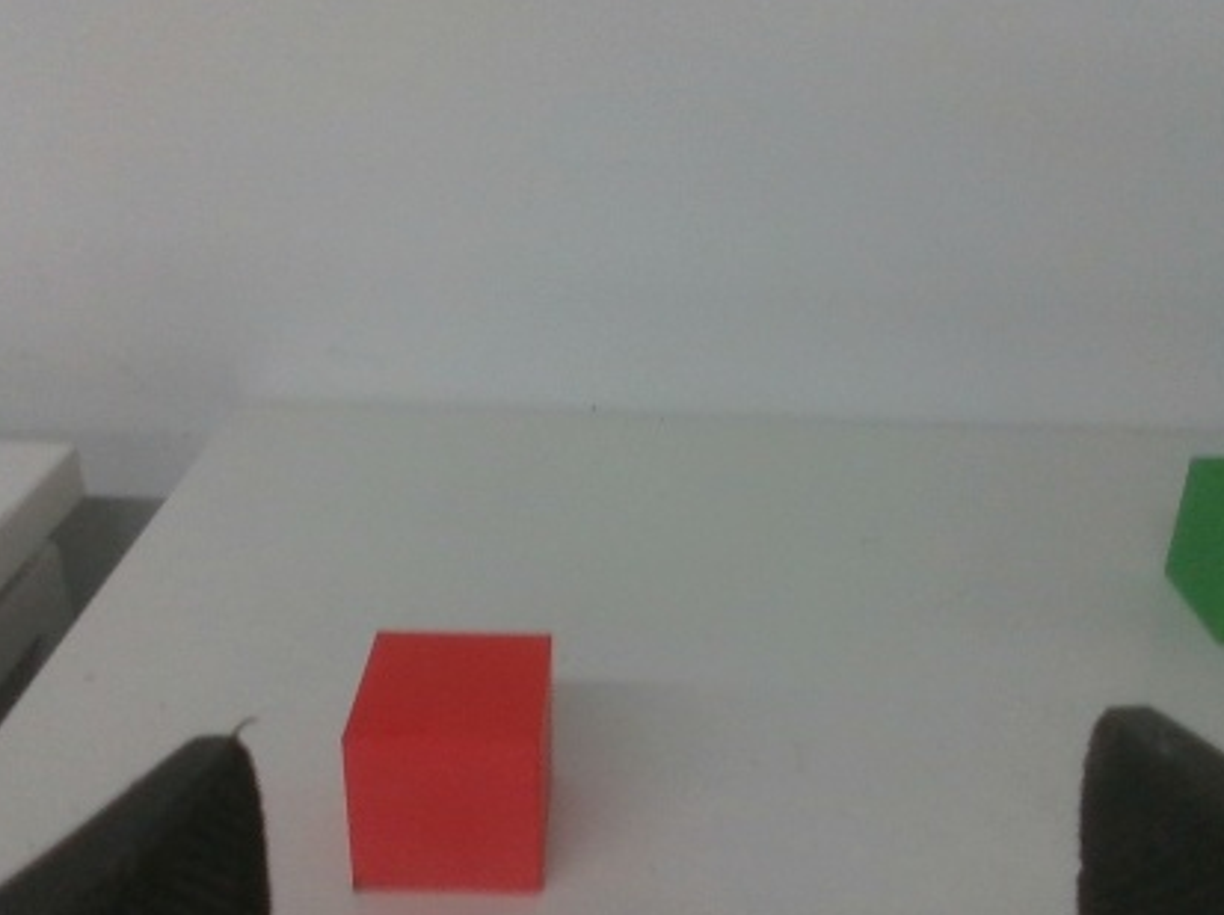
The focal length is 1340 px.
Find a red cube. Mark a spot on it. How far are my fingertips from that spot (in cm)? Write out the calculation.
Where the fingertips would meet: at (685, 805), depth ~ 11.9 cm
Red cube: at (446, 729), depth ~ 33.9 cm
Ahead = object depth - fingertip depth = 33.9 - 11.9 = 22.0 cm
Right of the fingertips ~ -5.4 cm
Down from the fingertips ~ 3.4 cm
Straight-line distance = sqrt(ahead**2 + right**2 + down**2) = sqrt(22.0**2 + (-5.4)**2 + 3.4**2) = 22.9 cm
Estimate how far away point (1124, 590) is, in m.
0.51
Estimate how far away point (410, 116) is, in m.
0.60
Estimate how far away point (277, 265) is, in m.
0.63
